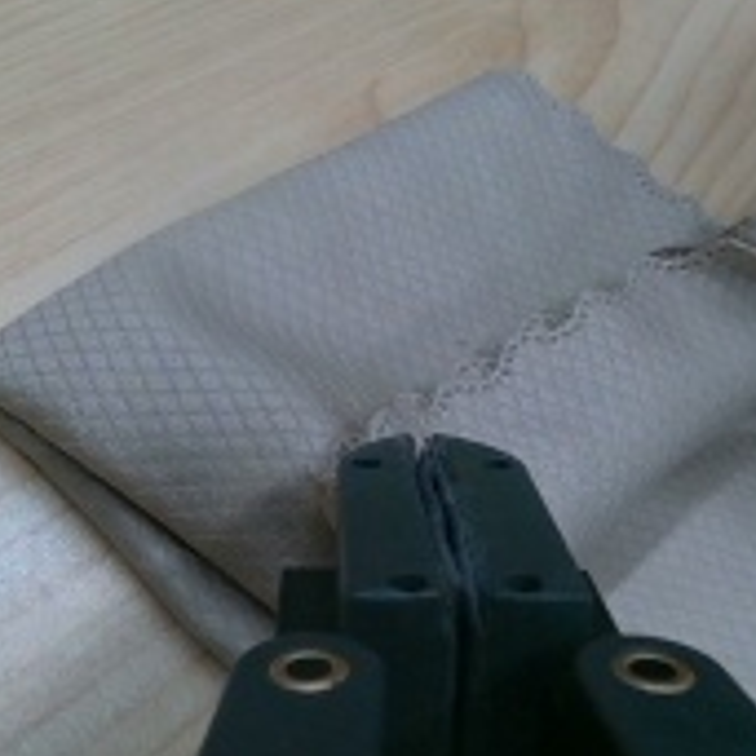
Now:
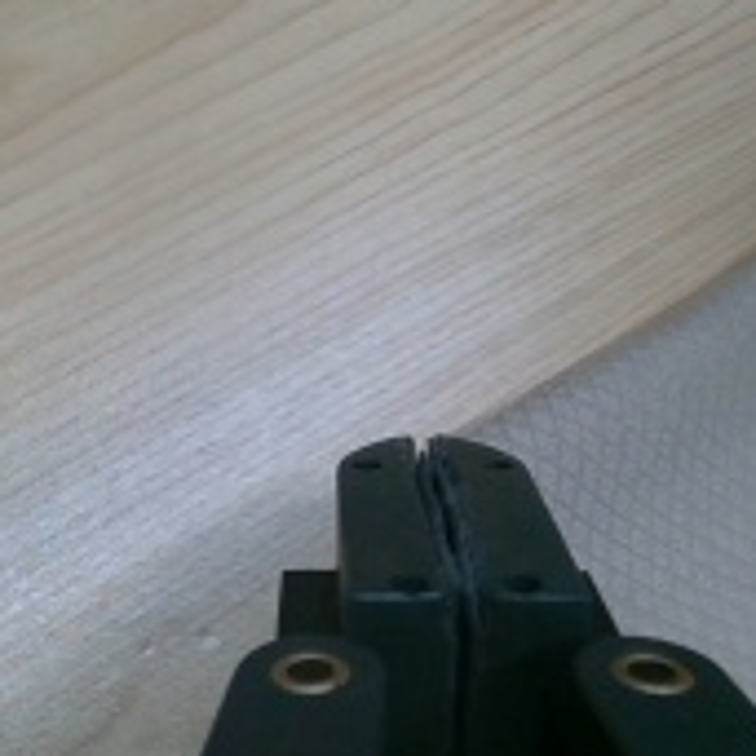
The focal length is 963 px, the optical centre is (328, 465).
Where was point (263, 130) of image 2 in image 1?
out of view
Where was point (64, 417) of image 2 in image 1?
out of view
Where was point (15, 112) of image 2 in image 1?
out of view
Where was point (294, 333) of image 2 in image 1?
out of view
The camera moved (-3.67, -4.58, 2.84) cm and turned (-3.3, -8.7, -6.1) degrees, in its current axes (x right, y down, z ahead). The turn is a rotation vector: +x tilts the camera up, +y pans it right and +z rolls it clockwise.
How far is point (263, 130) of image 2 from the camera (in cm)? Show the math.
Same point in image 1: out of view, so can't triangulate
Depth by eye ≈ 15.2 cm
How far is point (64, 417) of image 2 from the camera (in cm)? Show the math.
Same point in image 1: out of view, so can't triangulate
Depth by eye ≈ 12.6 cm
